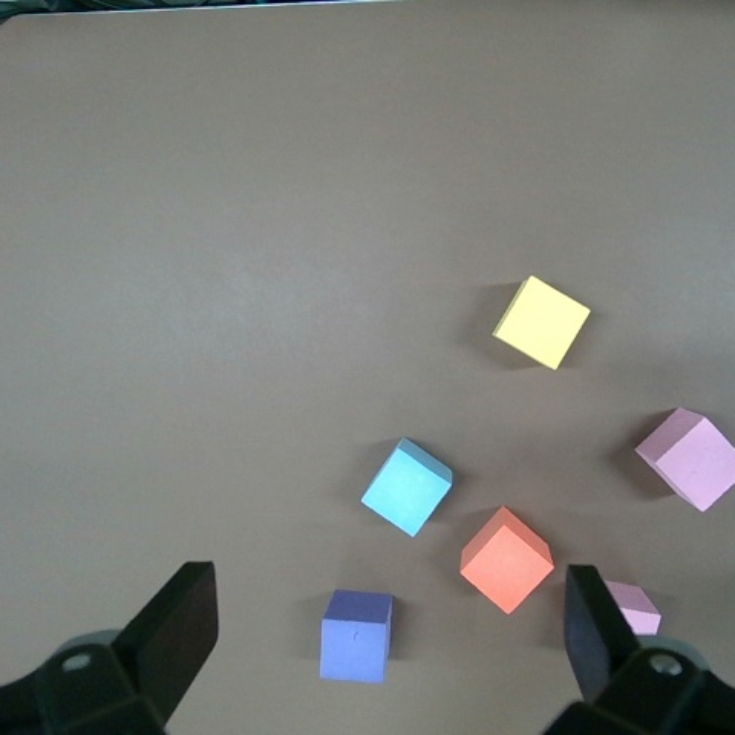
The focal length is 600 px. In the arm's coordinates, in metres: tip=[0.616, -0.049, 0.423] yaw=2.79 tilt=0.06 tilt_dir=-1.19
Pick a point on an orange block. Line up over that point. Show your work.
Orange block: pixel (506, 559)
Going straight down, the gripper lands at: (436, 419)
Offset right in the picture ≈ 0.062 m
Offset up in the picture ≈ -0.122 m
Picture right, in the arm's axes = (cos(yaw), sin(yaw)) = (cos(2.79), sin(2.79)) = (-0.939, 0.344)
Picture up, in the arm's axes = (-sin(yaw), cos(yaw)) = (-0.344, -0.939)
Move = offset right × picture right + offset up × picture up = 0.062 × (-0.939, 0.344) + (-0.122) × (-0.344, -0.939) = (-0.016, 0.136) m
Goal = tip + move = (0.616, -0.049) + (-0.016, 0.136) = (0.600, 0.087) m
Length of the move = √((-0.016)² + 0.136²) = 0.137 m
Lined up before moving (within 0.02 m)? 0.137 ≥ 0.02, so no
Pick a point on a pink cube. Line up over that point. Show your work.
Pink cube: pixel (686, 450)
Going straight down, the gripper lands at: (436, 419)
Offset right in the picture ≈ 0.222 m
Offset up in the picture ≈ -0.025 m
Picture right, in the arm's axes = (cos(yaw), sin(yaw)) = (cos(2.79), sin(2.79)) = (-0.939, 0.344)
Picture up, in the arm's axes = (-sin(yaw), cos(yaw)) = (-0.344, -0.939)
Move = offset right × picture right + offset up × picture up = 0.222 × (-0.939, 0.344) + (-0.025) × (-0.344, -0.939) = (-0.200, 0.100) m
Goal = tip + move = (0.616, -0.049) + (-0.200, 0.100) = (0.416, 0.051) m
Length of the move = √((-0.200)² + 0.100²) = 0.224 m
Lined up before moving (within 0.02 m)? 0.224 ≥ 0.02, so no
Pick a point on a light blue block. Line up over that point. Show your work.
Light blue block: pixel (414, 481)
Going straight down, the gripper lands at: (436, 419)
Offset right in the picture ≈ -0.020 m
Offset up in the picture ≈ -0.050 m
Picture right, in the arm's axes = (cos(yaw), sin(yaw)) = (cos(2.79), sin(2.79)) = (-0.939, 0.344)
Picture up, in the arm's axes = (-sin(yaw), cos(yaw)) = (-0.344, -0.939)
Move = offset right × picture right + offset up × picture up = -0.020 × (-0.939, 0.344) + (-0.050) × (-0.344, -0.939) = (0.036, 0.040) m
Goal = tip + move = (0.616, -0.049) + (0.036, 0.040) = (0.652, -0.009) m
Length of the move = √(0.036² + 0.040²) = 0.054 m
Lined up before moving (within 0.02 m)? 0.054 ≥ 0.02, so no
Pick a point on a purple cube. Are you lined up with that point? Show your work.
Purple cube: pixel (356, 627)
Going straight down, the gripper lands at: (436, 419)
Offset right in the picture ≈ -0.078 m
Offset up in the picture ≈ -0.187 m
Picture right, in the arm's axes = (cos(yaw), sin(yaw)) = (cos(2.79), sin(2.79)) = (-0.939, 0.344)
Picture up, in the arm's axes = (-sin(yaw), cos(yaw)) = (-0.344, -0.939)
Move = offset right × picture right + offset up × picture up = -0.078 × (-0.939, 0.344) + (-0.187) × (-0.344, -0.939) = (0.138, 0.149) m
Goal = tip + move = (0.616, -0.049) + (0.138, 0.149) = (0.754, 0.100) m
Length of the move = √(0.138² + 0.149²) = 0.203 m
Lined up (within 0.02 m)? 0.203 ≥ 0.02, so no
